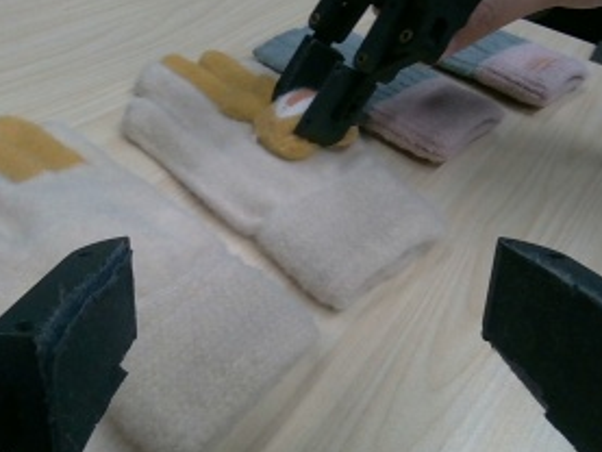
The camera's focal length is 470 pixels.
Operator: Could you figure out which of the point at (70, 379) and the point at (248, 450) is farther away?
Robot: point at (248, 450)
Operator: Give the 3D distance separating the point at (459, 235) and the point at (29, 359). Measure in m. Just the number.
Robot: 0.209
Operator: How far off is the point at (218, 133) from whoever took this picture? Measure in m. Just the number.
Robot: 0.244
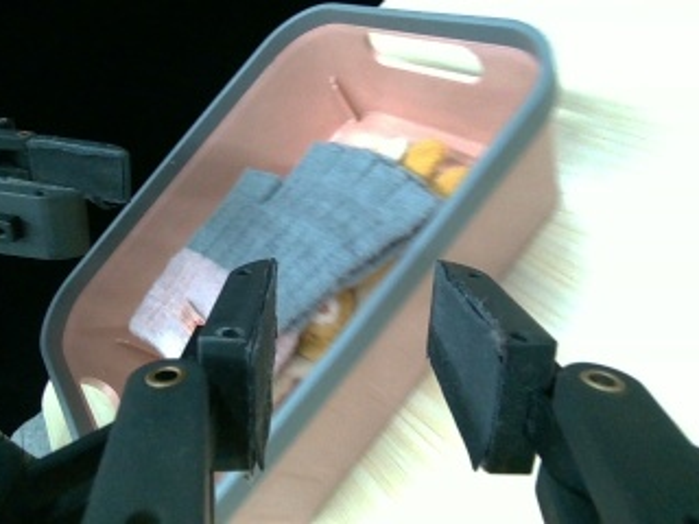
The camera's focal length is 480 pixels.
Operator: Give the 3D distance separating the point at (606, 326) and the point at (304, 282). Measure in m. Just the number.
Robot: 0.135
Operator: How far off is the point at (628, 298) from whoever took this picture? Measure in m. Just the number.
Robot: 0.220
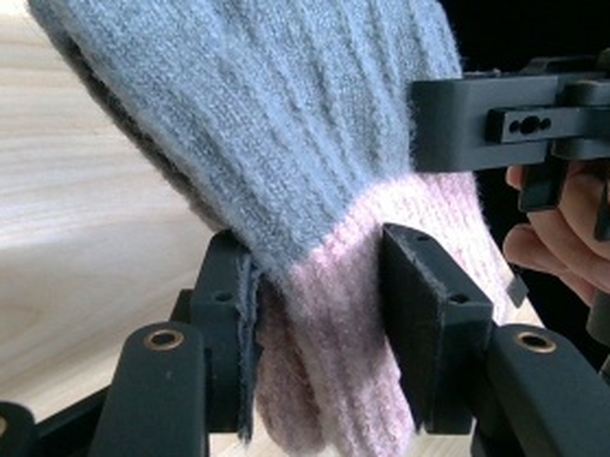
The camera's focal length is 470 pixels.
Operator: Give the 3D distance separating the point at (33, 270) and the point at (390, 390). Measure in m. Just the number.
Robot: 0.158
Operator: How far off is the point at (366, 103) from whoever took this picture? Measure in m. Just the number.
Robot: 0.104
